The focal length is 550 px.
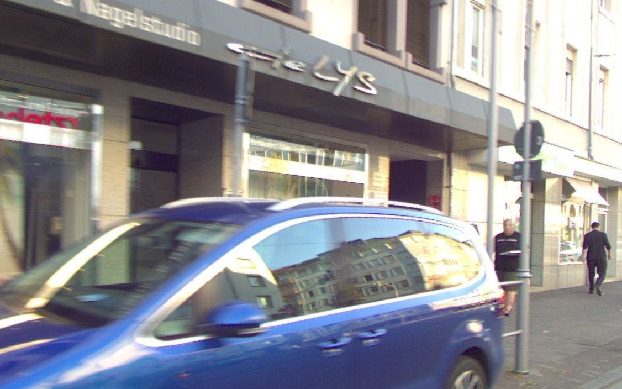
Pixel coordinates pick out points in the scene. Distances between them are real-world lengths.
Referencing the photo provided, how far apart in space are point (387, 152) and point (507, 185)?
183 inches

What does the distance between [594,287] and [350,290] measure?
49.2 feet

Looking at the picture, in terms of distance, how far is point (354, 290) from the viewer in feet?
10.5

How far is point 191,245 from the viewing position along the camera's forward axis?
2.58 metres

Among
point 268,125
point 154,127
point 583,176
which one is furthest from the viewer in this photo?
point 583,176

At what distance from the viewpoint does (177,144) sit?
844 centimetres

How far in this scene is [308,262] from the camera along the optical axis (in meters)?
3.33

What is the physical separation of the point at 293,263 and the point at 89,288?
1.24m

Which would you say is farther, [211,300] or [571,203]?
[571,203]

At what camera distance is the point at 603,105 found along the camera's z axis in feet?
66.8

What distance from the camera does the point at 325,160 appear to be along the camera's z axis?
1079 centimetres

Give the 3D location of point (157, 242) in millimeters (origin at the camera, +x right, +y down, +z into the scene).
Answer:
(-894, 264, 3089)

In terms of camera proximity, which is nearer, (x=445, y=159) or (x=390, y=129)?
(x=390, y=129)

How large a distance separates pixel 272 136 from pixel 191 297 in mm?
5321

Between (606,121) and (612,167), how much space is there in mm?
2360

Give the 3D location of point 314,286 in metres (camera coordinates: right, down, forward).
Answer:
(0.01, 0.54, 3.32)

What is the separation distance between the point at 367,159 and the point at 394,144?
0.84m

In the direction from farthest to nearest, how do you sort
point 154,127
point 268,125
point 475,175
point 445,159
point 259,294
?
point 475,175 > point 445,159 > point 268,125 > point 154,127 > point 259,294

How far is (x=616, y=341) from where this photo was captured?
27.7ft

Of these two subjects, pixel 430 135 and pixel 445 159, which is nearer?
pixel 430 135

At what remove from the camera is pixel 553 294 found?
14.5 meters

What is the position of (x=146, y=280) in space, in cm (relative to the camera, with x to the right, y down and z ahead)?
(-84, 42, 270)

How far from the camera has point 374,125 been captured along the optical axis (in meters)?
10.1
